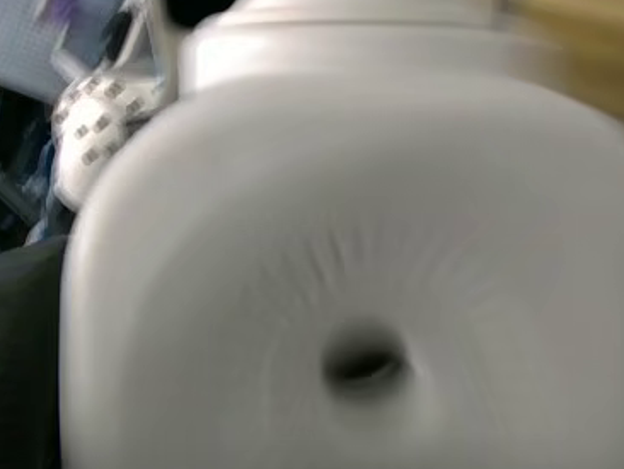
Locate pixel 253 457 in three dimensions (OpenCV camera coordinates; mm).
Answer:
(-6, 22, 69)

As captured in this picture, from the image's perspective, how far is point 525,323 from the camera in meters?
0.07

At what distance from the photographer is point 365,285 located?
0.07 m

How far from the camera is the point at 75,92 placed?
28.8cm

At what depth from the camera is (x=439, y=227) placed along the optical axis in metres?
0.07

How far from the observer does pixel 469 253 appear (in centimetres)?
6.9

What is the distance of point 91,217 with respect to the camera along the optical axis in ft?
0.22

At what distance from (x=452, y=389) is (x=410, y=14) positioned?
4.1 cm

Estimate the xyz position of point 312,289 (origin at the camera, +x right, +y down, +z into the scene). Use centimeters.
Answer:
(0.0, 0.5, 6.7)

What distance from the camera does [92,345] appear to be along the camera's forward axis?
6.7 cm

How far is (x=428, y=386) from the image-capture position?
7.1cm

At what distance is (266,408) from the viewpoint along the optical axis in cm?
6.8

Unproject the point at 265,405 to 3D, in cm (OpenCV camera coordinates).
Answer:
(-0.5, 1.7, 6.8)
